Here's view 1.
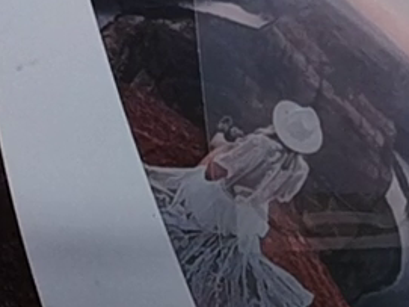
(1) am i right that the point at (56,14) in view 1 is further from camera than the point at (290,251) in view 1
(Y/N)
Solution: Y.
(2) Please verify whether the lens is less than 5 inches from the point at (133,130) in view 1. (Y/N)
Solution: N.
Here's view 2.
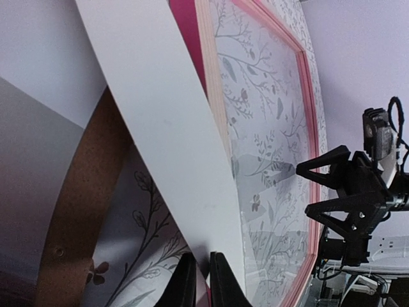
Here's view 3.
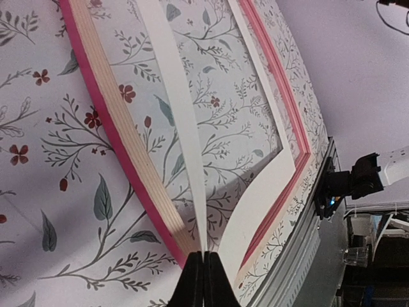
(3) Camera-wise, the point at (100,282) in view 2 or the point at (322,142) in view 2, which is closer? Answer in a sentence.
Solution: Between the point at (100,282) in view 2 and the point at (322,142) in view 2, the lens is nearest to the point at (100,282) in view 2.
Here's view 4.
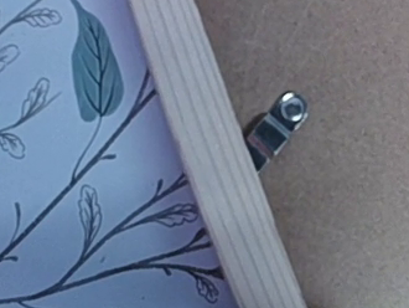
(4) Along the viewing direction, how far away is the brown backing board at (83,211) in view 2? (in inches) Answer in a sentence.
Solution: The brown backing board at (83,211) in view 2 is at a depth of 3 inches.
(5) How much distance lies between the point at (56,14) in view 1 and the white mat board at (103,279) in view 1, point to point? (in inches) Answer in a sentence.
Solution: Going straight from the point at (56,14) in view 1 to the white mat board at (103,279) in view 1 covers 5 inches.
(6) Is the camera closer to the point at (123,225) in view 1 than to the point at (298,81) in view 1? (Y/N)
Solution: Y.
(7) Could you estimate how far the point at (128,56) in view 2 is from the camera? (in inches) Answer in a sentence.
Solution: The distance between the lens and the point at (128,56) in view 2 is 3 inches.
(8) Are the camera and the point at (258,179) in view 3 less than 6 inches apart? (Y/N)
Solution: N.
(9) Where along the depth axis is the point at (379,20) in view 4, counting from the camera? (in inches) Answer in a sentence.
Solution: The z-distance from the camera to the point at (379,20) in view 4 is 4 inches.
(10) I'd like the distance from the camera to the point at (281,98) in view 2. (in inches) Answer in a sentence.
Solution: The range from the camera to the point at (281,98) in view 2 is 10 inches.
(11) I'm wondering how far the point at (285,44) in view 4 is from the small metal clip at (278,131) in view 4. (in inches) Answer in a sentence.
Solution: The distance separating the small metal clip at (278,131) in view 4 and the point at (285,44) in view 4 is roughly 1 inch.
